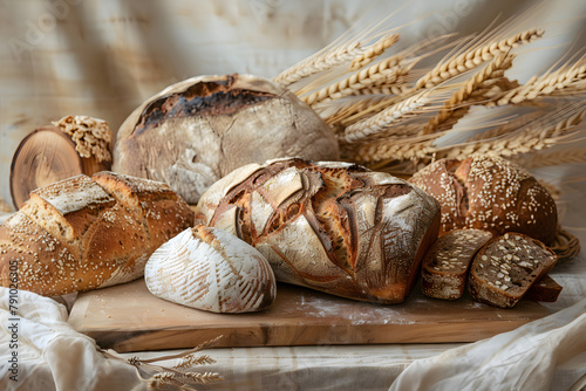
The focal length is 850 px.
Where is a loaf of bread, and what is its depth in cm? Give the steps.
Pixel: (329, 225)
Opposite edges: (205, 194), (426, 251)
Span in pixels = sqrt((426 - 205)^2 + (251 - 194)^2) = 228 px
Physical span ≈ 20.6 cm
Distance from the camera = focal length * physical span / span in pixels = 850 * 20.6 / 228 = 76.8 cm
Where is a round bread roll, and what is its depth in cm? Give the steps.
Pixel: (218, 131)
Opposite edges: (115, 145), (321, 119)
Span in pixels = sqrt((321 - 115)^2 + (145 - 119)^2) = 208 px
Physical span ≈ 24.6 cm
Distance from the camera = focal length * physical span / span in pixels = 850 * 24.6 / 208 = 100.5 cm
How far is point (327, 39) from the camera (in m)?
1.160
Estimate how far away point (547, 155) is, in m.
1.104
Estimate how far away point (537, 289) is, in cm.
76.6
